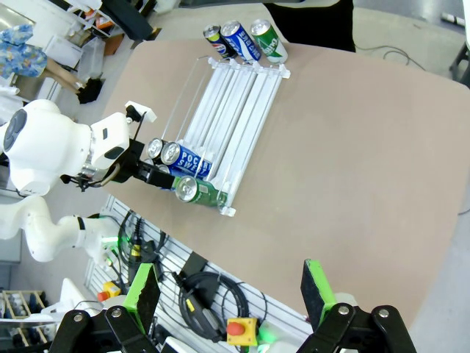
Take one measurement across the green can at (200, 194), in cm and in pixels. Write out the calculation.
Physical span ~ 4.6 cm
Opposite edges: (198, 203), (205, 181)
Span in pixels = sqrt((205 - 198)**2 + (203 - 181)**2) = 23 px
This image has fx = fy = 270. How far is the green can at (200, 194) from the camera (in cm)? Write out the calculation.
Distance = focal length * physical span / span in pixels = 270 * 4.6 / 23 = 54.0 cm
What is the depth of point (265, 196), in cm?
59.2
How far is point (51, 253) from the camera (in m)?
0.70
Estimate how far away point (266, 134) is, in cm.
61.8
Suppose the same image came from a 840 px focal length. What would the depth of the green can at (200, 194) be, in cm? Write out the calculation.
Distance = focal length * physical span / span in pixels = 840 * 4.6 / 23 = 168.0 cm
